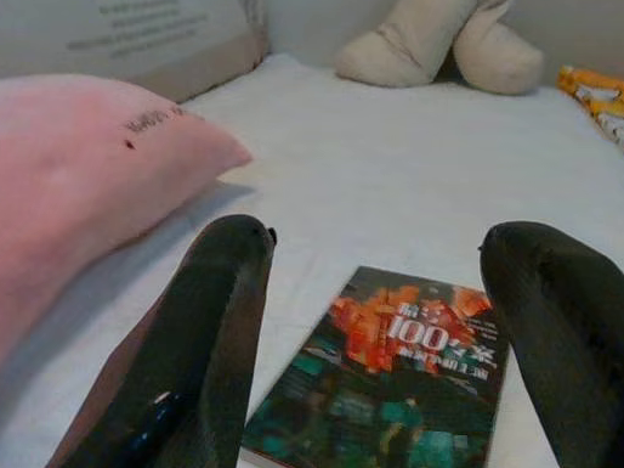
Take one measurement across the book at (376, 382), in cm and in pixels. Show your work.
Actual span ~ 14.0 cm
Edges: (289, 364), (495, 408)
Apparent span = sqrt((495 - 289)**2 + (408 - 364)**2) = 211 px
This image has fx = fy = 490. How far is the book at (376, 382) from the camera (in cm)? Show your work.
Depth = focal length * actual span / apparent span = 490 * 14.0 / 211 = 32.5 cm
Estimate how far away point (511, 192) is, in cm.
63.8
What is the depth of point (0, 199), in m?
0.316
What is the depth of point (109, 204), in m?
0.377
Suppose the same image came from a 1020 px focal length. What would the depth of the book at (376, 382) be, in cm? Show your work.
Depth = focal length * actual span / apparent span = 1020 * 14.0 / 211 = 67.7 cm
